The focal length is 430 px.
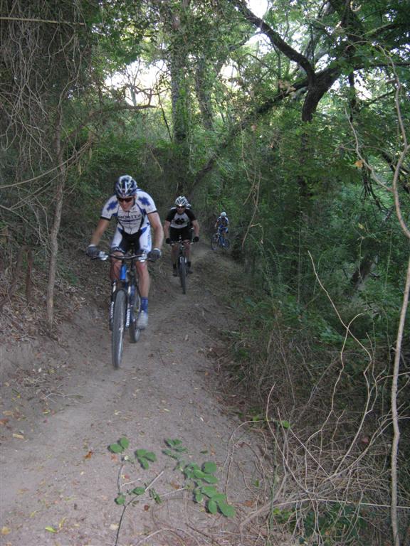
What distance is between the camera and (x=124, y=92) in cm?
575

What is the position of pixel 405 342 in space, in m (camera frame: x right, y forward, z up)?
(2.49, 5.33, -0.86)

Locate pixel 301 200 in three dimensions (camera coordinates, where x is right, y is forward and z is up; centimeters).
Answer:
(229, 1017, 171)

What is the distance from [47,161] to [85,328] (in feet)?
8.50

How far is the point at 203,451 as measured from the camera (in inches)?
174

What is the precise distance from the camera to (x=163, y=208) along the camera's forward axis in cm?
1339

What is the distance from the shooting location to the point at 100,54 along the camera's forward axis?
571 cm

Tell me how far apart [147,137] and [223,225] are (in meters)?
12.8

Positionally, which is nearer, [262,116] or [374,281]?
[262,116]

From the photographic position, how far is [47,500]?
10.4ft

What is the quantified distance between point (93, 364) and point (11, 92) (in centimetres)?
360

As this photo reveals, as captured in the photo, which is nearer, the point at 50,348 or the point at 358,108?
the point at 50,348

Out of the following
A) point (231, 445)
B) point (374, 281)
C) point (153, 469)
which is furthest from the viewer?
point (374, 281)

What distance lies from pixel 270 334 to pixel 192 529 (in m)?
3.11

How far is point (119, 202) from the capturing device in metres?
6.06

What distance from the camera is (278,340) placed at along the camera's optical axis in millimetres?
5992

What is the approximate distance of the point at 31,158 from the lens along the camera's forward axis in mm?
5859

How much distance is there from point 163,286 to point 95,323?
11.5ft

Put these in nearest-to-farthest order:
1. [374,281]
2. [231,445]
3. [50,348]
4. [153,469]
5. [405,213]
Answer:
[153,469] < [231,445] < [50,348] < [405,213] < [374,281]

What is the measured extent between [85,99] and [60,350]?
3.43 meters

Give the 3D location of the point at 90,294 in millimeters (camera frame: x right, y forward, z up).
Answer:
(-2067, 7715, -390)

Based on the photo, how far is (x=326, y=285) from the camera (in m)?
8.12

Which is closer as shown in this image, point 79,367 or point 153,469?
point 153,469
